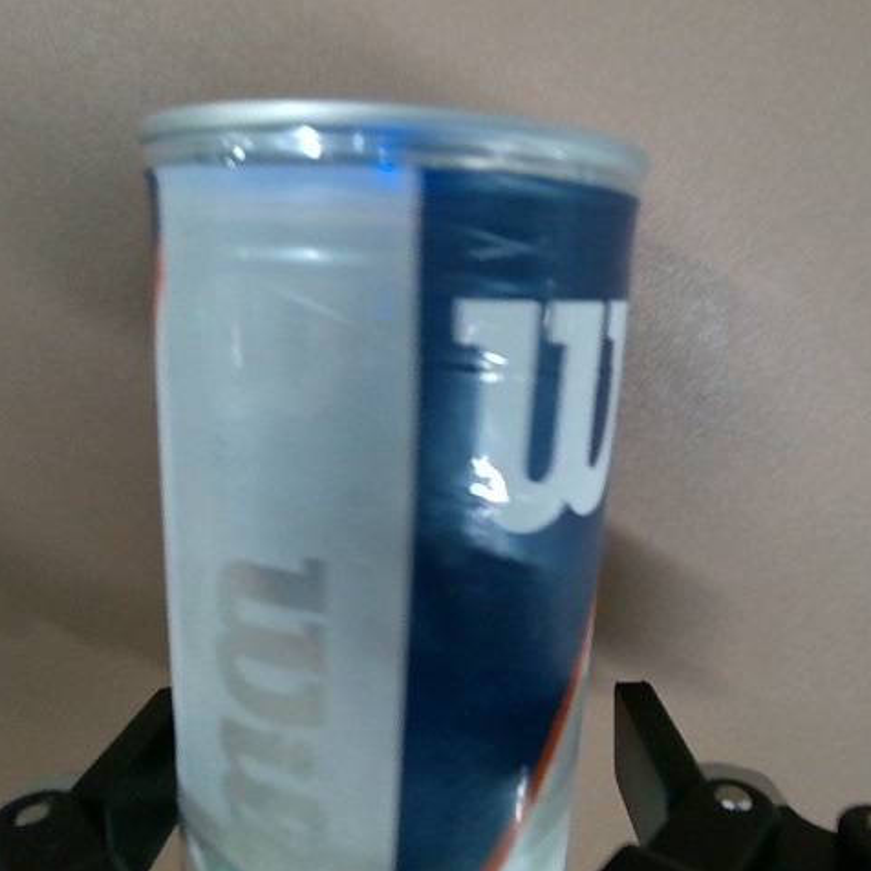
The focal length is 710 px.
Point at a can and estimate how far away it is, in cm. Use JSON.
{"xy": [396, 280], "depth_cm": 8.6}
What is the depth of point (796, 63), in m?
0.132
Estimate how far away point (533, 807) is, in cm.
11.3
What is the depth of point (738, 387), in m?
0.148
